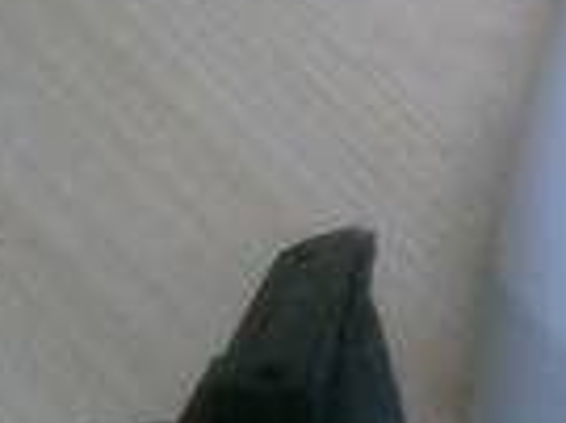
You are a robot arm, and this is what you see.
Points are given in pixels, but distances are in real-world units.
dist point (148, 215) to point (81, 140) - 1.6 centimetres
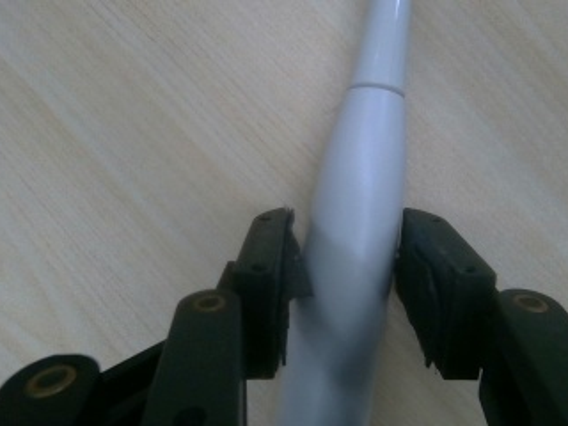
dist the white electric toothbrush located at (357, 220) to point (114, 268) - 8.5 centimetres
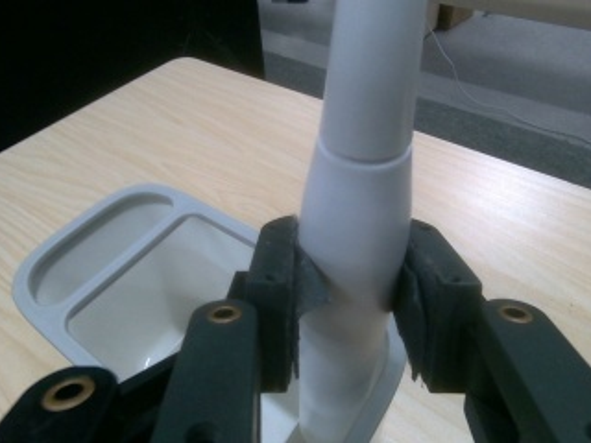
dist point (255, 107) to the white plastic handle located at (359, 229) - 38.0 centimetres
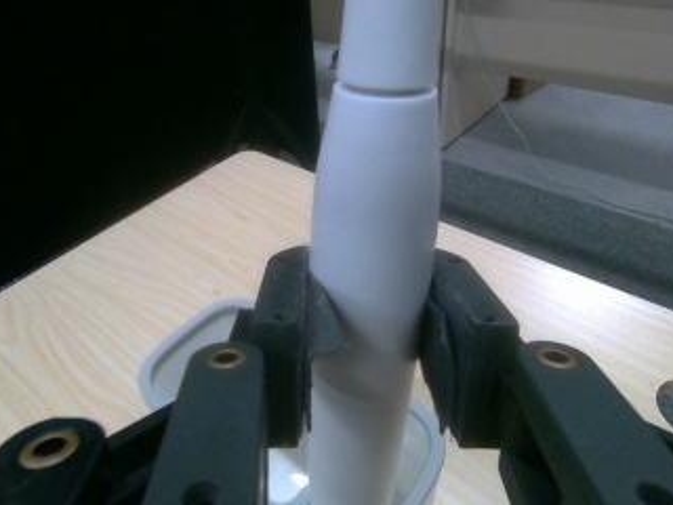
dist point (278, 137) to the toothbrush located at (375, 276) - 148.4 centimetres
